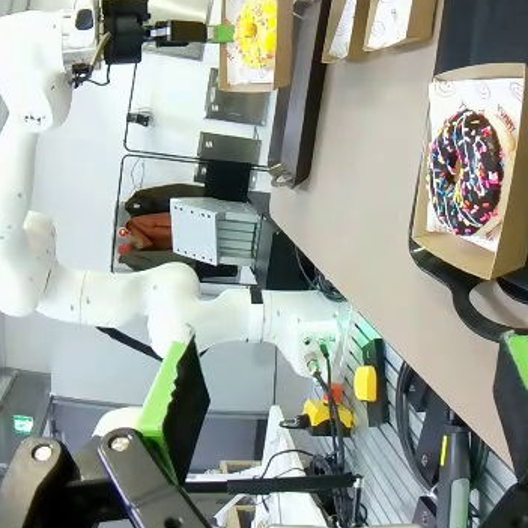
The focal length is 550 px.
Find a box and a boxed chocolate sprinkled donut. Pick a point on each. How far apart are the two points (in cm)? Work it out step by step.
Box: at (477, 260), depth ≈ 38.0 cm
Boxed chocolate sprinkled donut: at (488, 125), depth ≈ 37.3 cm
Offset in the image plane ≈ 9.6 cm
Depth offset = 38.0 − 37.3 = 0.7 cm
Total distance = √(offset in the image plane² + depth offset²) = √(9.6² + 0.7²) = 9.6 cm
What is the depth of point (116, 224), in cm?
442.0
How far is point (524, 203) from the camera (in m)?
0.353
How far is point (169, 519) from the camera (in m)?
0.079
